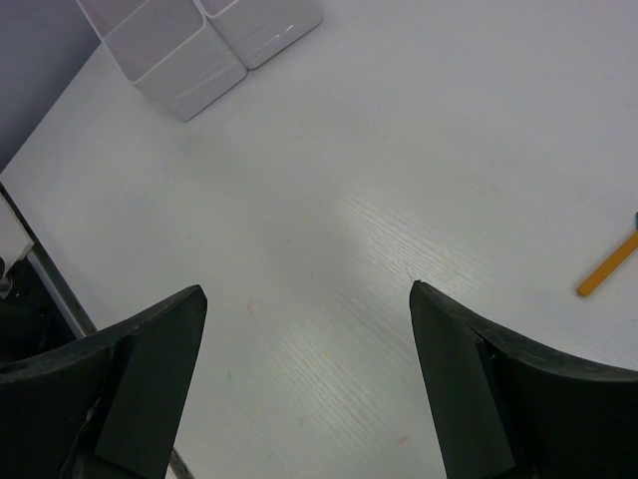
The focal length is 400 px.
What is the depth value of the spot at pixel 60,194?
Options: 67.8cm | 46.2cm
46.2cm
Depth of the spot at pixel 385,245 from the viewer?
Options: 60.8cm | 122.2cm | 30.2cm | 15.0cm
30.2cm
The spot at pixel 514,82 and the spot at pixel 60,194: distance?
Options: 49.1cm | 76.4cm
49.1cm
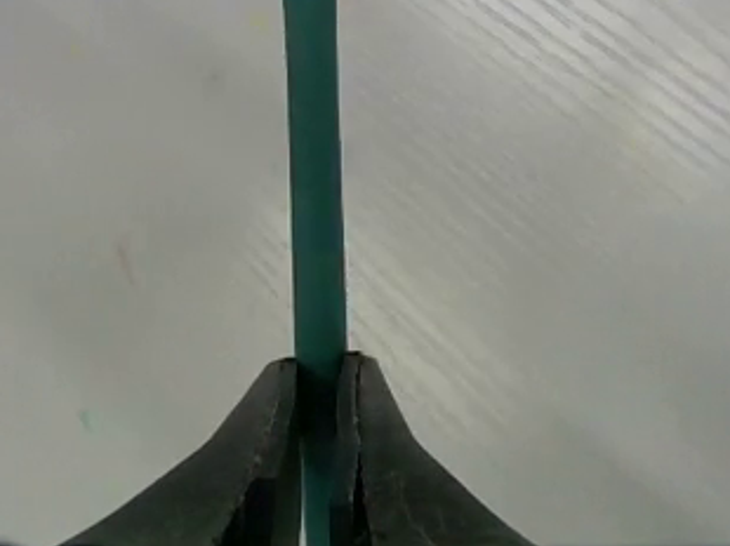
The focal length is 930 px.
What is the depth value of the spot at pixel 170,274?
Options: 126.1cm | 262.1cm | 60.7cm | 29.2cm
29.2cm
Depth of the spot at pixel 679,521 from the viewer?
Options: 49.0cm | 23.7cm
23.7cm
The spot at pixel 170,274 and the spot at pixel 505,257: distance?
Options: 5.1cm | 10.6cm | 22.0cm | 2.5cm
10.6cm
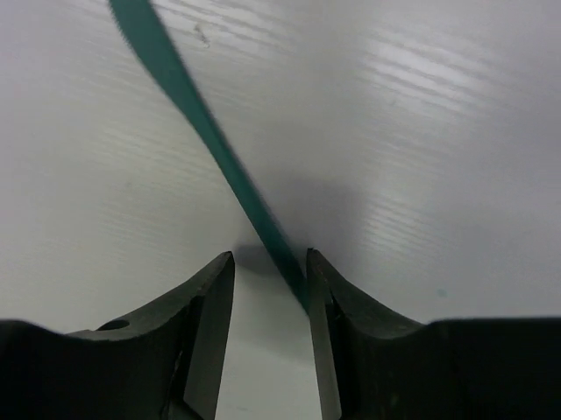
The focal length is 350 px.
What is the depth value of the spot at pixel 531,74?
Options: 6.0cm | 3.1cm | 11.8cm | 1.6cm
11.8cm
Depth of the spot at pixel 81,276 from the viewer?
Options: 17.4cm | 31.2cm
17.4cm
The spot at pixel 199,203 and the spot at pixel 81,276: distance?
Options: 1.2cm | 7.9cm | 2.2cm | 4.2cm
7.9cm
